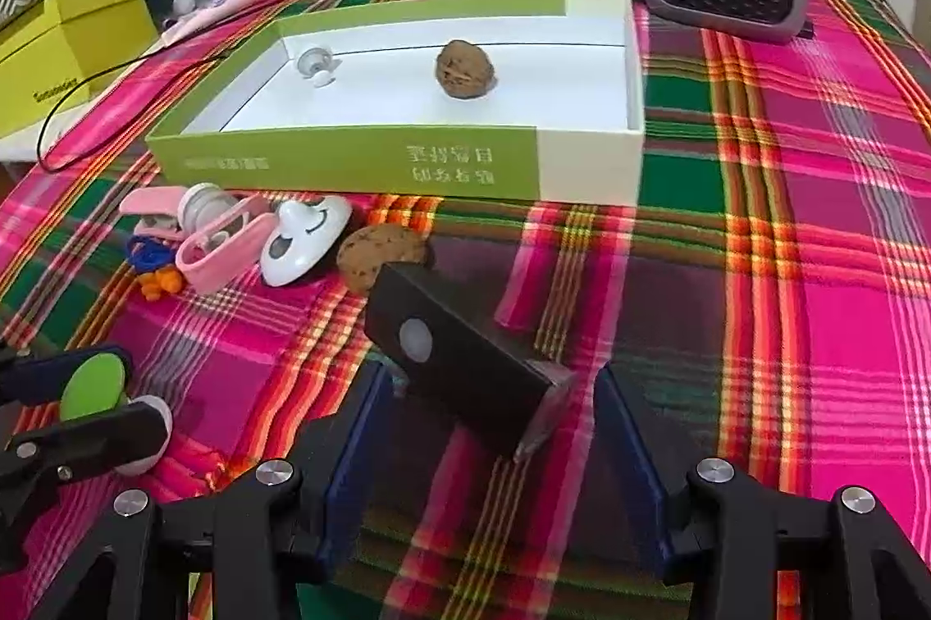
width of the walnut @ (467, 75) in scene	2.8 cm.
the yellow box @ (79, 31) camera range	35.5 cm.
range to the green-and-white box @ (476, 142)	17.9 cm.
